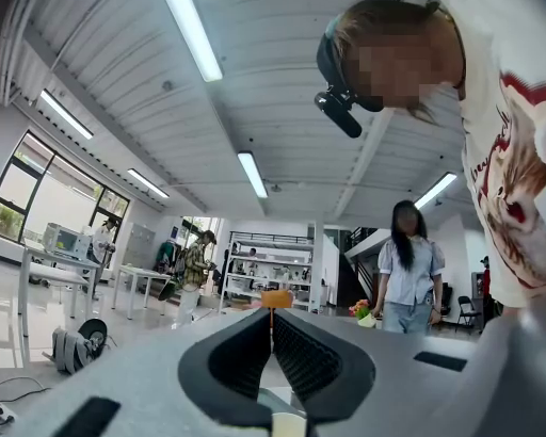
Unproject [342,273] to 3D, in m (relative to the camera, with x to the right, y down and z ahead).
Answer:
(2.788, 2.157, 5.893)

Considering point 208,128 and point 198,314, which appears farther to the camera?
point 198,314

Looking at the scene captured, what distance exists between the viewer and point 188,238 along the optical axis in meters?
5.388

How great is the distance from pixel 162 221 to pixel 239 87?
4.955 m

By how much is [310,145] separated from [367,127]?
827 millimetres

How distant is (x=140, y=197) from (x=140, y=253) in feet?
5.412

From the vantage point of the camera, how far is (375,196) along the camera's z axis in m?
3.204

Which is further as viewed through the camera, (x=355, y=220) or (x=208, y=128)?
(x=355, y=220)

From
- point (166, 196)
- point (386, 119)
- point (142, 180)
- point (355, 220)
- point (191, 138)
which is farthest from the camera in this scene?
point (355, 220)

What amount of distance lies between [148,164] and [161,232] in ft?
9.510

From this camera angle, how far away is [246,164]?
2308 millimetres

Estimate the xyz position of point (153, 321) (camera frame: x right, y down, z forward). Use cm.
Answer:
(-194.4, 163.7, 192.9)

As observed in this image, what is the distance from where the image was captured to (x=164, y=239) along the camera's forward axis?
16.060ft

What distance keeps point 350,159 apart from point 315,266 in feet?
8.267

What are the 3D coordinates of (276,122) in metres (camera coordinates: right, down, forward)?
(0.052, -1.286, 1.986)

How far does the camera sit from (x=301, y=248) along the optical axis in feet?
12.516

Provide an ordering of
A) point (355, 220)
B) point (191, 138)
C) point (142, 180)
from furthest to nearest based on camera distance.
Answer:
point (355, 220), point (142, 180), point (191, 138)

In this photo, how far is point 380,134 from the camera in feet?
5.446

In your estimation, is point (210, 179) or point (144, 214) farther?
point (144, 214)

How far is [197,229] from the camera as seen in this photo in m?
5.626

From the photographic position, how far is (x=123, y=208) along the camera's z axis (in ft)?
12.301

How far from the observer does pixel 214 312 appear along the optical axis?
328.4 centimetres

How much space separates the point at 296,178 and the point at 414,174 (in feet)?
7.200
